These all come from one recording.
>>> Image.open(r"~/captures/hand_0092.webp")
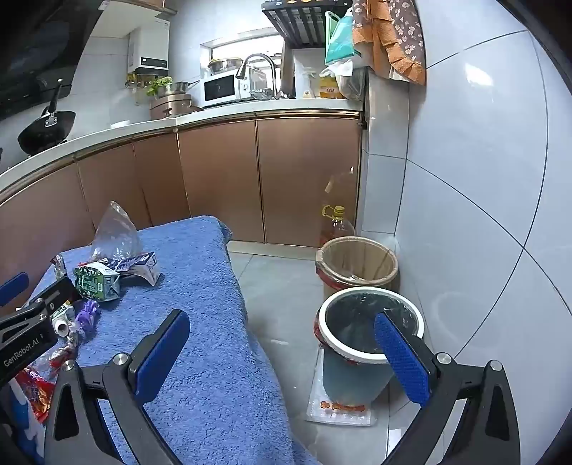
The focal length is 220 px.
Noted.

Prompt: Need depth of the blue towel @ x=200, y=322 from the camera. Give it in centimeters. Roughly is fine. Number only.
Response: 27

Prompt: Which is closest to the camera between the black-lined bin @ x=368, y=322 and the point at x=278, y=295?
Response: black-lined bin @ x=368, y=322

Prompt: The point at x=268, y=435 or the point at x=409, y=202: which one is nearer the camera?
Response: point at x=268, y=435

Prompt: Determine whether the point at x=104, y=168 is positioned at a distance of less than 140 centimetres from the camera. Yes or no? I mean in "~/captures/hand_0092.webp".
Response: Yes.

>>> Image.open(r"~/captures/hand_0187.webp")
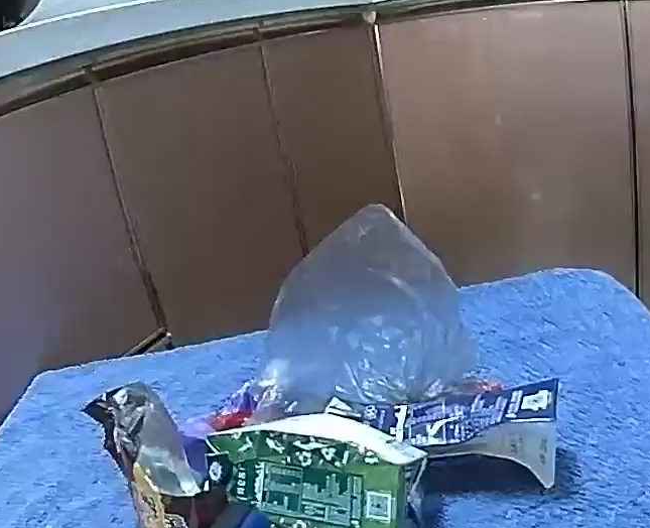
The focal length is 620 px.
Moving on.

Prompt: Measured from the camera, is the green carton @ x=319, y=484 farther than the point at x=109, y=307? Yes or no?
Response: No.

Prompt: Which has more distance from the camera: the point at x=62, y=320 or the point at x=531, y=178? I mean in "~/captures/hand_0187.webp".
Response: point at x=531, y=178

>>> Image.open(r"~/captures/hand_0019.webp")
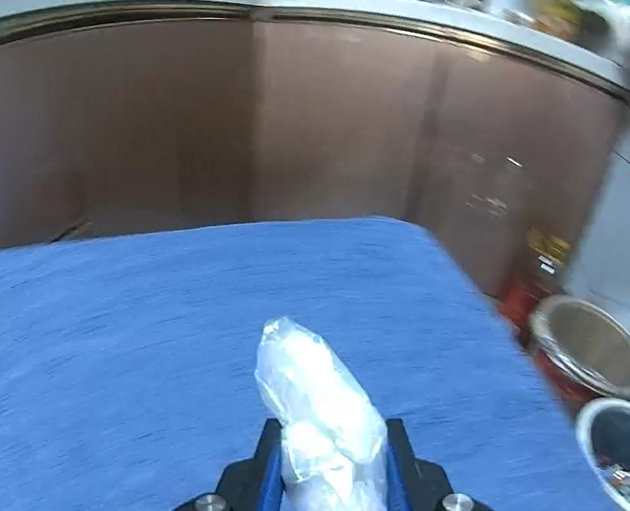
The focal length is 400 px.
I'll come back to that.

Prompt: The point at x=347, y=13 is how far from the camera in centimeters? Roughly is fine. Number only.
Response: 80

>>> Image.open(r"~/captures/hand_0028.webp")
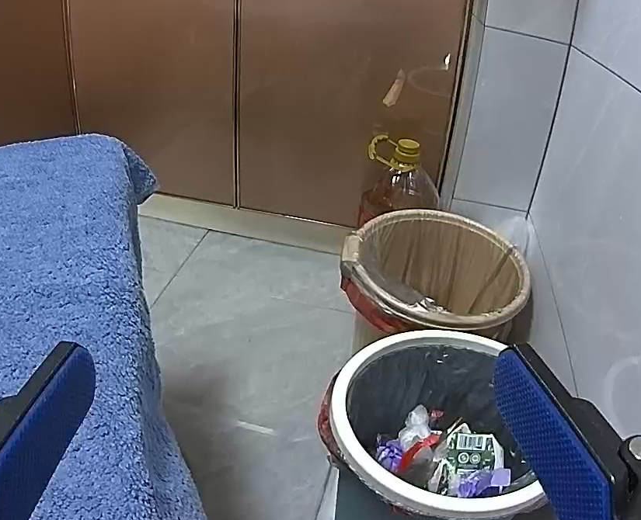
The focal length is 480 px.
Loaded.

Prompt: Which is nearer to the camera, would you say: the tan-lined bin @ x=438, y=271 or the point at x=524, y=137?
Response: point at x=524, y=137

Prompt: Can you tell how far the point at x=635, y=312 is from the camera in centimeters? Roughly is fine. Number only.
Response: 37

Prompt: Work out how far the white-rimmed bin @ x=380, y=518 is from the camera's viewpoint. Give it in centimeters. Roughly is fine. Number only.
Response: 40

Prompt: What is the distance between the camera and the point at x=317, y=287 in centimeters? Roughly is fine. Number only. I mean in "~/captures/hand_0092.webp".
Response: 98

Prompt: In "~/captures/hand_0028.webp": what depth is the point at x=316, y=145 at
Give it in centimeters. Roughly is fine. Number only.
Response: 97

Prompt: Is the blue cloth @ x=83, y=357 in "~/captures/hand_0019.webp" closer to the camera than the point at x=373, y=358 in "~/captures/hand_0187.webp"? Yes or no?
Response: Yes.

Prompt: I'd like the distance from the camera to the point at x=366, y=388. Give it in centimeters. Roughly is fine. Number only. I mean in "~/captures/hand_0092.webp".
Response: 41

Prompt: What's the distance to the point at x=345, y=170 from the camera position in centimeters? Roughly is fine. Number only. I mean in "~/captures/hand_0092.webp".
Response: 87

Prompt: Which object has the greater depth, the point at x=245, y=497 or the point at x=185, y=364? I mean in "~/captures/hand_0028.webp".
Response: point at x=185, y=364

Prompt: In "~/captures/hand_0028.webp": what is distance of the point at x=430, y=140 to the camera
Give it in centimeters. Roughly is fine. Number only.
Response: 91

